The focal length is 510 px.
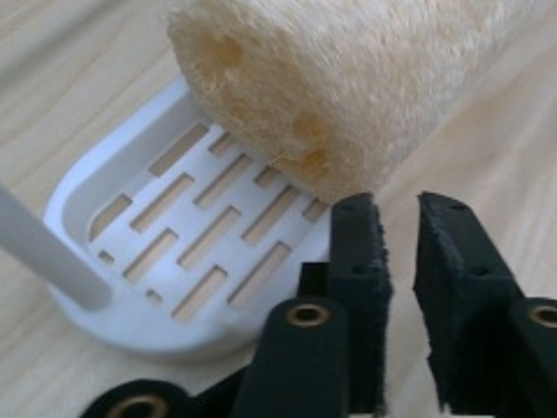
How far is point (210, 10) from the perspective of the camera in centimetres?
11.0

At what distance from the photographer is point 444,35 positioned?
0.115m

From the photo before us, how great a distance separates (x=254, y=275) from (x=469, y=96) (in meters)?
0.096

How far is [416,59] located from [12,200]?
0.276 feet

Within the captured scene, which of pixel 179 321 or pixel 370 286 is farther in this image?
pixel 179 321

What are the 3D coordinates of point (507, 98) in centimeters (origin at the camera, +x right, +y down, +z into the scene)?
(7.9, -3.8, 16.5)

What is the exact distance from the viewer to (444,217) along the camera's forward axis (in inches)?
3.59

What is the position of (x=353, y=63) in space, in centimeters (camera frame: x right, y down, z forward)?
(1.6, -3.1, 10.5)

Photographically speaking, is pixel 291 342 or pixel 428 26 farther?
pixel 428 26

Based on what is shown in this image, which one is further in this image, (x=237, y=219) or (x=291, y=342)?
(x=237, y=219)

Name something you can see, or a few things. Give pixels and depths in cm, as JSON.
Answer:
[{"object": "pale loofah roll", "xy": [360, 54], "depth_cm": 10.5}, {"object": "white slotted dish", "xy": [149, 228], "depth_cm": 14.9}]

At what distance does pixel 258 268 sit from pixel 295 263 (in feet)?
0.034

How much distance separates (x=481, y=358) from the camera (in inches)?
2.95

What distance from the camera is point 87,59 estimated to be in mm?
182

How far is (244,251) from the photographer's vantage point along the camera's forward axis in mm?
143

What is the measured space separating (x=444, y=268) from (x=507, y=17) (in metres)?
0.083

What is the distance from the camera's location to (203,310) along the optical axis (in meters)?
0.137

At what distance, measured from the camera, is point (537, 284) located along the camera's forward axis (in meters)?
0.135
